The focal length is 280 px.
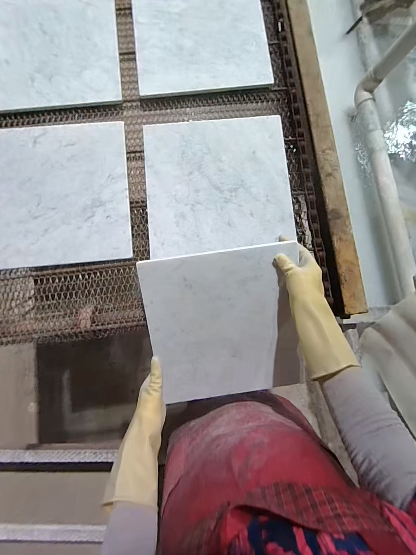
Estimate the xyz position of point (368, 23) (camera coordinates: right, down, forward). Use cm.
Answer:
(85.4, -135.2, 146.5)

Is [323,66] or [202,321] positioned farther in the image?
[323,66]

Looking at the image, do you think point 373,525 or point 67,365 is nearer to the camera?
point 373,525

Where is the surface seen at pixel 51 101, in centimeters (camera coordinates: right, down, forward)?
(-34.1, -38.3, 59.9)

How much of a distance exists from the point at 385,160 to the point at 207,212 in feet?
3.581

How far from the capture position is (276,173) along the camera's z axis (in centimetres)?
58.1

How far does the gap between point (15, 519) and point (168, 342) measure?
144.1 cm

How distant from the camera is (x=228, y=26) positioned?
2.080 feet

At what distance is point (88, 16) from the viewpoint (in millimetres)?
636

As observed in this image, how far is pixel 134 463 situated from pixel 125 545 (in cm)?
9.4

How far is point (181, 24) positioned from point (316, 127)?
39.4 centimetres

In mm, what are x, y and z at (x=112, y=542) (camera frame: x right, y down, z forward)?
(-125, 346, 360)

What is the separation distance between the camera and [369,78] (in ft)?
4.116

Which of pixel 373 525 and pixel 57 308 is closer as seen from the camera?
pixel 373 525

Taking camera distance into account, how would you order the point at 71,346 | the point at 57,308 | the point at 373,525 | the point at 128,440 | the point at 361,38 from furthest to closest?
the point at 361,38, the point at 71,346, the point at 57,308, the point at 128,440, the point at 373,525

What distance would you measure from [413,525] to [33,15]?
1.081m

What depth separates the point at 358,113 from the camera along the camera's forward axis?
4.373 feet

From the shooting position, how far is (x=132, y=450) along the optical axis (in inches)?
17.76

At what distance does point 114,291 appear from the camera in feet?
1.858

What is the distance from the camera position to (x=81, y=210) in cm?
56.8

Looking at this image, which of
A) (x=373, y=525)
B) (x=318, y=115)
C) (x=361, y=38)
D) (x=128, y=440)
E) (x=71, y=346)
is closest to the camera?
(x=373, y=525)

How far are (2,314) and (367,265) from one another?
144.4 cm

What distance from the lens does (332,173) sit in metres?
0.593
